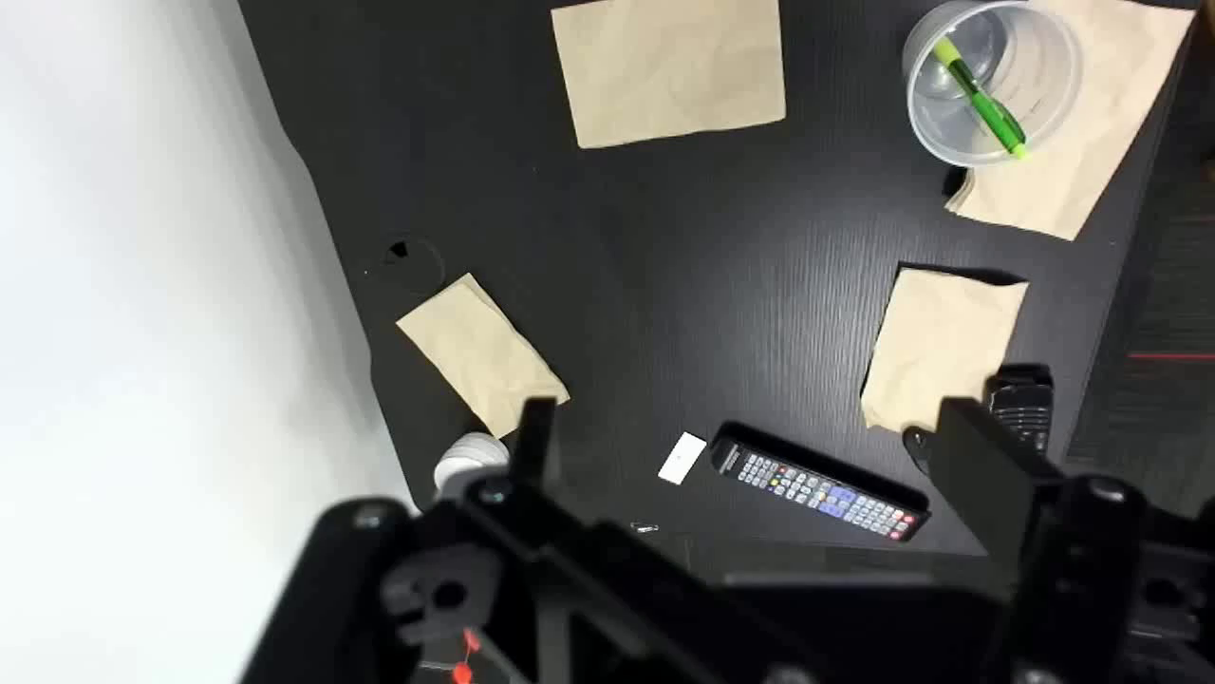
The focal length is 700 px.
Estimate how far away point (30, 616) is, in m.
0.49
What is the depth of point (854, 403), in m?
0.66
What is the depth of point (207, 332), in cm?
63.0
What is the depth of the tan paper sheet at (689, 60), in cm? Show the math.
Physical size ≈ 16.4 cm
Edge pixels: (565, 78), (780, 48)
Apparent size = √((780 - 565)² + (78 - 48)²) = 217 px
Depth = focal length · physical size / apparent size = 700 · 16.4 / 217 = 52.9 cm
